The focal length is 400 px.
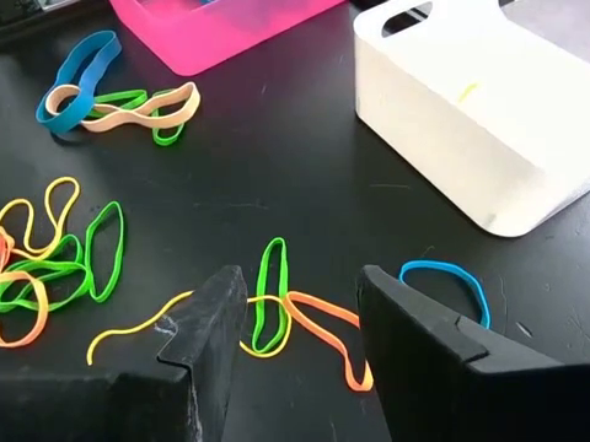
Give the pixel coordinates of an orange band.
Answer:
(326,334)

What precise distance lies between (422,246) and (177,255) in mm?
175

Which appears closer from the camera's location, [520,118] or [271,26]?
[520,118]

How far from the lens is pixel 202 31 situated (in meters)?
0.368

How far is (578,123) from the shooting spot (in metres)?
0.315

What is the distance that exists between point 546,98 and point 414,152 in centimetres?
11.6

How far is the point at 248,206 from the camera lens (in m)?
0.310

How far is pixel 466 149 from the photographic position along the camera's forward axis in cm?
26.2

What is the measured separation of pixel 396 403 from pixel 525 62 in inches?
13.35

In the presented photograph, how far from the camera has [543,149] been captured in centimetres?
32.4

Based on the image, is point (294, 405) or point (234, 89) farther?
point (234, 89)

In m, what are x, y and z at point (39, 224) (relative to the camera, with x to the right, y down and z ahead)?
(-0.202, 0.002, 0.303)

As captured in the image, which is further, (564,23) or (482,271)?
(564,23)

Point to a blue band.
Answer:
[445, 283]

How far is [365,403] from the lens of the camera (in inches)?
9.14

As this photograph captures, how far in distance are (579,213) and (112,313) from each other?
339 mm

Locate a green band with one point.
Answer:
(271, 295)

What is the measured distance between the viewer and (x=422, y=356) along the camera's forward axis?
72mm

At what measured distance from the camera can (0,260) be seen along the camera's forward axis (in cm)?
27.8

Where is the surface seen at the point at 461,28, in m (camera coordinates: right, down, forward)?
(0.143, -0.165, 0.350)

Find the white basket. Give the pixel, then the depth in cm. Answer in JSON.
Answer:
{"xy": [504, 111], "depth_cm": 34.6}
